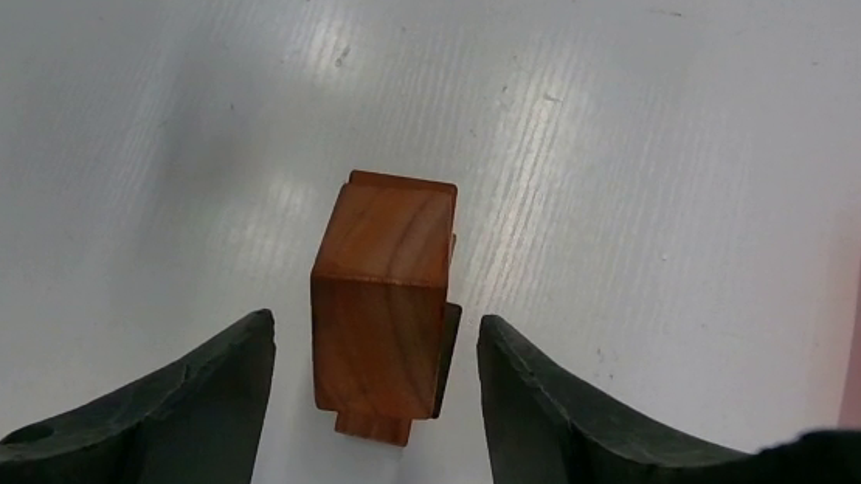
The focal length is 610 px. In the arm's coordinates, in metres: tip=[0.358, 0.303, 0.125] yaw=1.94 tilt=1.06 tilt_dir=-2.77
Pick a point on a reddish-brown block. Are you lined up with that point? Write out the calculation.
Reddish-brown block: at (380, 264)
Where the gripper would land if it went straight down: (374, 328)
Error right in the picture ~ 0.002 m
Error up in the picture ~ 0.013 m
Picture right, in the arm's axes = (cos(yaw), sin(yaw)) = (cos(1.94), sin(1.94)) = (-0.361, 0.933)
Picture up, in the arm's axes = (-sin(yaw), cos(yaw)) = (-0.933, -0.361)
Move = error right * picture right + error up * picture up = 0.002 * (-0.361, 0.933) + 0.013 * (-0.933, -0.361) = (-0.013, -0.003) m
Goal = tip + move = (0.358, 0.303) + (-0.013, -0.003) = (0.345, 0.300) m
Length of the move = sqrt((-0.013)**2 + (-0.003)**2) = 0.013 m
Lined up (within 0.02 m)? 0.013 < 0.02, so yes
